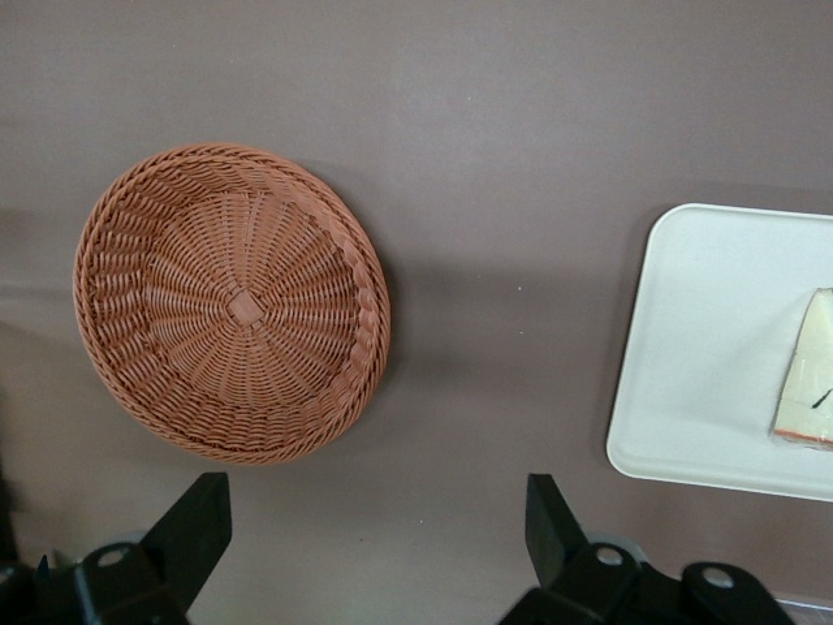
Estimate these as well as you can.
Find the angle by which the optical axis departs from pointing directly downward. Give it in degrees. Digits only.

16

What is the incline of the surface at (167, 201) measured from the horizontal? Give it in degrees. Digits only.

49

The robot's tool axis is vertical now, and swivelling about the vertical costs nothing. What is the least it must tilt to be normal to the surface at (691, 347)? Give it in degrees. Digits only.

0

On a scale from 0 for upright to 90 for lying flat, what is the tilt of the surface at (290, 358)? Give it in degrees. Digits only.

85

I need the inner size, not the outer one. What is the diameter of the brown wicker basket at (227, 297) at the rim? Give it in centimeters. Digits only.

27

